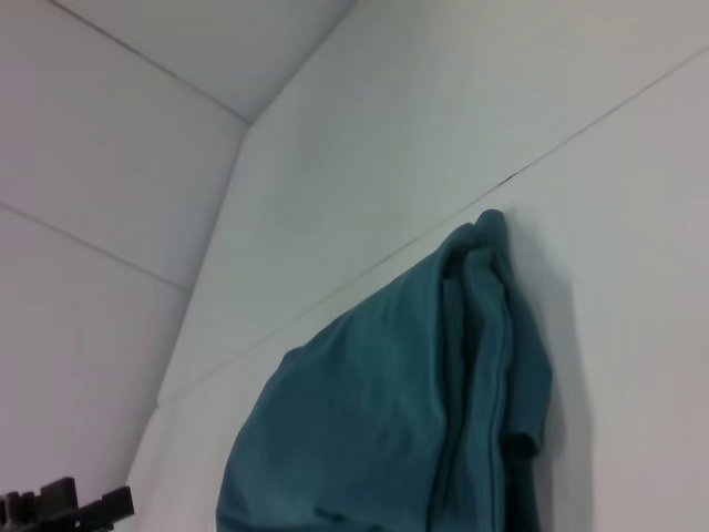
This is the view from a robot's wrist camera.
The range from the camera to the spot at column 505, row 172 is 495 mm.
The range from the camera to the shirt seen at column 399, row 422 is 372 mm.
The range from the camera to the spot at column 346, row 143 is 826 mm.
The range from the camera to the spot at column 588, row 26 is 493 mm.
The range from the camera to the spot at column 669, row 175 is 359 mm.
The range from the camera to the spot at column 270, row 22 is 1131 mm.
